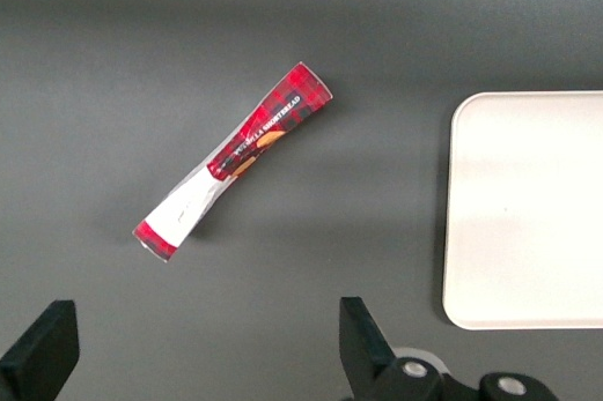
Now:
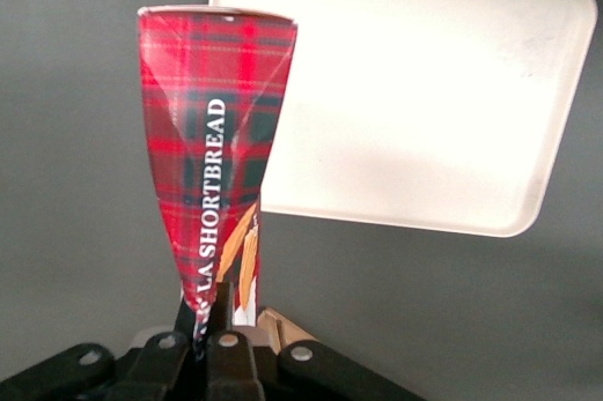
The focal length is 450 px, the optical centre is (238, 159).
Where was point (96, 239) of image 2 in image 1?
hidden
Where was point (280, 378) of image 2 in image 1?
on the gripper
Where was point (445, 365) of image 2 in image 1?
out of view
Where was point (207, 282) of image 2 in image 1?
moved
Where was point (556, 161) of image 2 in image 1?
out of view
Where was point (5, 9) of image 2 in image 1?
[267, 178]
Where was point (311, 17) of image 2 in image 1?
[542, 148]
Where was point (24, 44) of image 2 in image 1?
[285, 205]
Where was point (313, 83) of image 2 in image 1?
[548, 205]
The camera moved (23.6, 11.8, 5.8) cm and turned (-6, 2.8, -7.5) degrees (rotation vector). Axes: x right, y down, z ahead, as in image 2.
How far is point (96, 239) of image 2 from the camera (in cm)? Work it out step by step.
In image 1: hidden, so can't triangulate
Depth by eye ~ 49.3 cm
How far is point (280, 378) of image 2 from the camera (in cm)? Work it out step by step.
In image 1: it moves with the camera, so can't triangulate
Depth by eye ~ 10.8 cm
